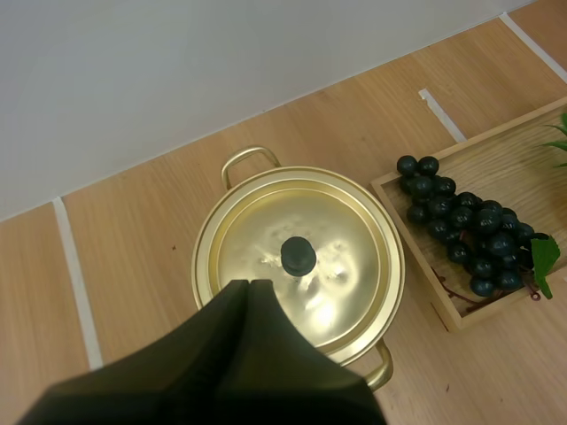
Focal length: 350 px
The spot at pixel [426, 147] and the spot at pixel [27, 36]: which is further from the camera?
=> the spot at pixel [426, 147]
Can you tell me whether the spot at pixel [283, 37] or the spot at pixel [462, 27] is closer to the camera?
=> the spot at pixel [283, 37]
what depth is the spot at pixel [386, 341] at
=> approximately 32.3 centimetres
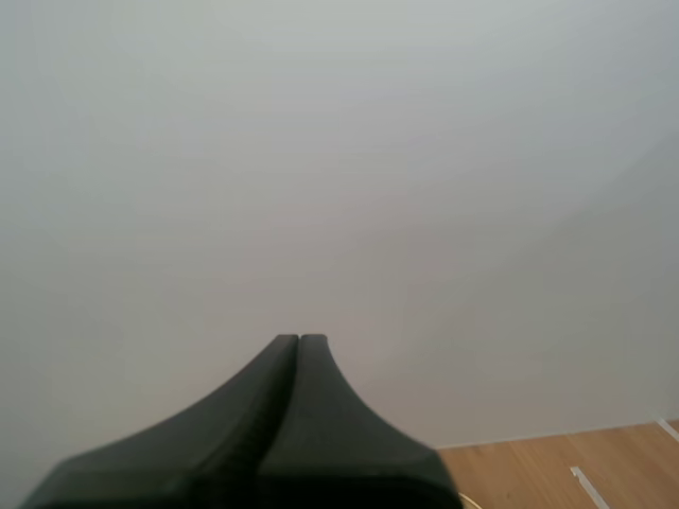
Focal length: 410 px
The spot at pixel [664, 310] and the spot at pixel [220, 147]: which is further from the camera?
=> the spot at pixel [664, 310]
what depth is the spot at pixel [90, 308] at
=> approximately 48.3 centimetres
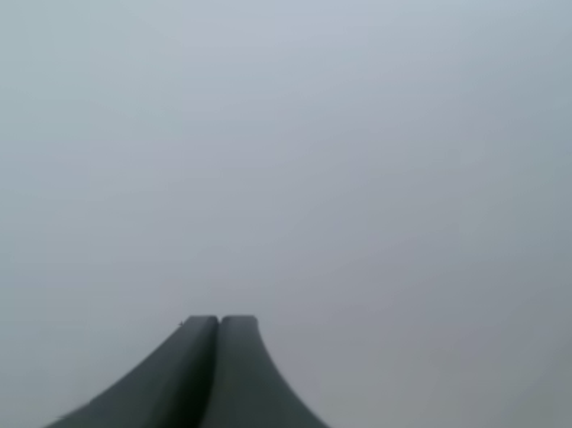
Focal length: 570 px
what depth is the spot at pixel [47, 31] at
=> approximately 45.3 centimetres
